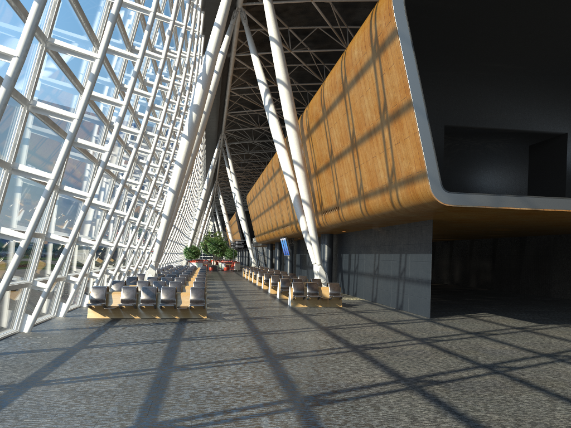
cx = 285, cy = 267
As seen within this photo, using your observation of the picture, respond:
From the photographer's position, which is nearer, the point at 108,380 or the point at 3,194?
the point at 108,380

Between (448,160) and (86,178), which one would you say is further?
(448,160)

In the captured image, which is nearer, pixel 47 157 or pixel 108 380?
pixel 108 380

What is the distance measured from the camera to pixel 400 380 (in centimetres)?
736

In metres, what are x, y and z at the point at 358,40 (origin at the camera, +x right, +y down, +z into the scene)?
(1.97, -6.08, 13.20)

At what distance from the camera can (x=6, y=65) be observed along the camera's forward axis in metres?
7.43

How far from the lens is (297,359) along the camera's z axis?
8.72 metres

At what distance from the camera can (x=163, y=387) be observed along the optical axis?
6.72m

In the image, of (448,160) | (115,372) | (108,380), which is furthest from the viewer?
(448,160)

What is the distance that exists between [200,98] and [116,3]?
11.6 meters

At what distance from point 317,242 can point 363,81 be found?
963 centimetres

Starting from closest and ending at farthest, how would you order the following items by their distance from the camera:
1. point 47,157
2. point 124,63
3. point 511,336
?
point 47,157, point 511,336, point 124,63

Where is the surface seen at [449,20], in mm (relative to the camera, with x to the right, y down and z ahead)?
(4435, -6659, 13276)

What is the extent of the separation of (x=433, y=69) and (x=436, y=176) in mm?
7600

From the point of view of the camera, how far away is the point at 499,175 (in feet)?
66.1

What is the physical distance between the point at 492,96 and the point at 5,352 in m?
17.1

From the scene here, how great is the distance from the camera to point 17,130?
27.4 ft

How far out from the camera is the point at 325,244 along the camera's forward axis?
25.8m

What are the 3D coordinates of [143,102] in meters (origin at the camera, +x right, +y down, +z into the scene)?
(-5.13, -5.95, 17.76)

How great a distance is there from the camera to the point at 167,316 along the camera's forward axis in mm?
13880

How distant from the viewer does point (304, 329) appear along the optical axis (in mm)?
12245

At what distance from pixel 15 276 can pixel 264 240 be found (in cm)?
3494

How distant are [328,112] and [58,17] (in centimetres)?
1004
